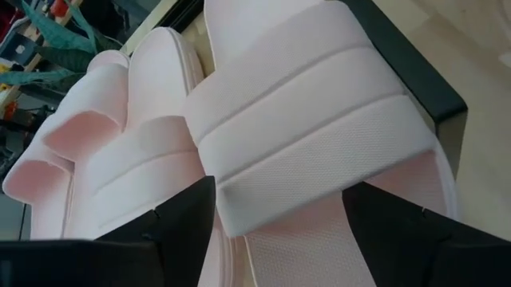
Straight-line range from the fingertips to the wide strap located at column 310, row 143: 1in.
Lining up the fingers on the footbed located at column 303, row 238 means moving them 0in right and 1in down.
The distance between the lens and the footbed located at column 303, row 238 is 5in.
